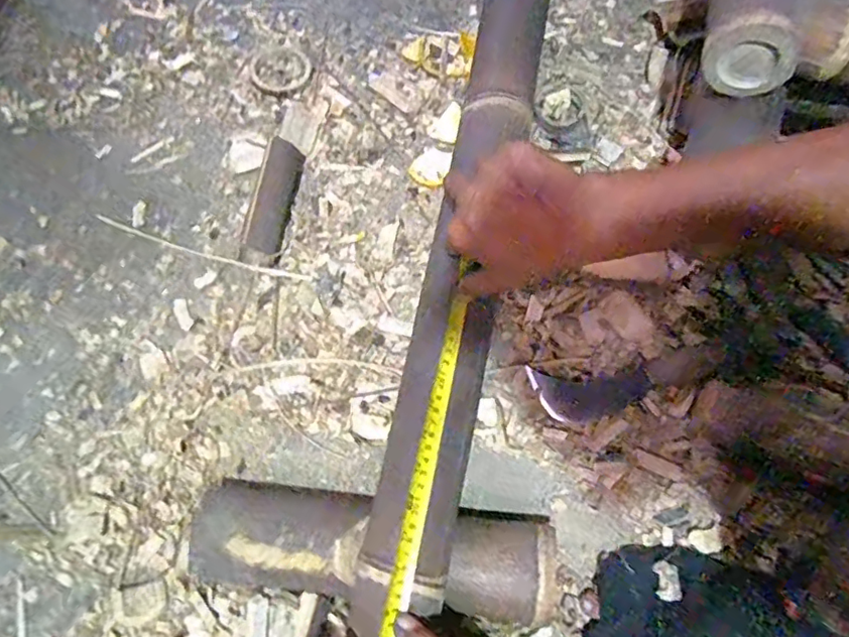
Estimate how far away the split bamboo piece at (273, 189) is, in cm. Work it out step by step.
Edge pixels: (289, 141), (257, 253)
Actual span ≈ 12.8 cm
Span in the image = √((289 − 257)² + (253 − 141)²) = 116 px
Focal length ≈ 580 px
Depth = focal length × actual span ÷ span in the image = 580 × 12.8 ÷ 116 = 64.0 cm
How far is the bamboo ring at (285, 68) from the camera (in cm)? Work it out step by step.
Edge pixels: (248, 68), (313, 68)
Actual span ≈ 8.0 cm
Span in the image = 313 − 248 = 65 px
Depth = focal length × actual span ÷ span in the image = 580 × 8.0 ÷ 65 = 71.4 cm
